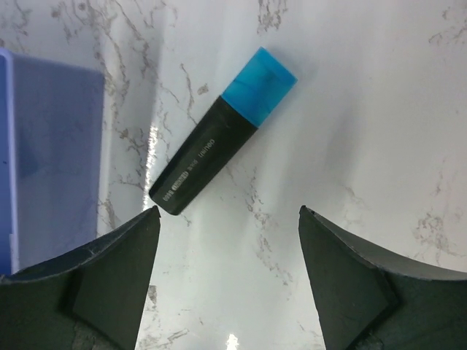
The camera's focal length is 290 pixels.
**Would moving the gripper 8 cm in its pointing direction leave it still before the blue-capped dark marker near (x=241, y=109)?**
nope

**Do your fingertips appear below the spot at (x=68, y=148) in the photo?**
yep

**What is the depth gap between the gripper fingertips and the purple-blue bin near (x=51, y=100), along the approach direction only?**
2.3 cm

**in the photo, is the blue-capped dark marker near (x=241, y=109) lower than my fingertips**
nope

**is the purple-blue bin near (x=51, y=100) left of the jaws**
yep

